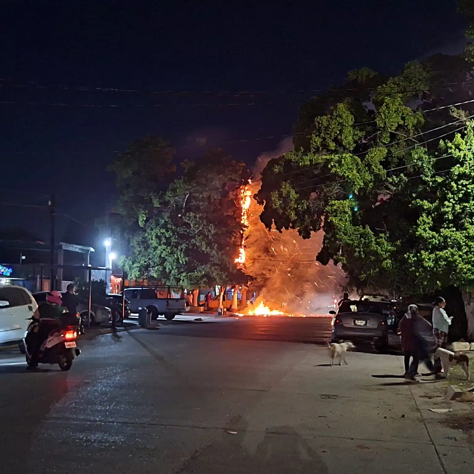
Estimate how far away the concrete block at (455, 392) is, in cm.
1152.3
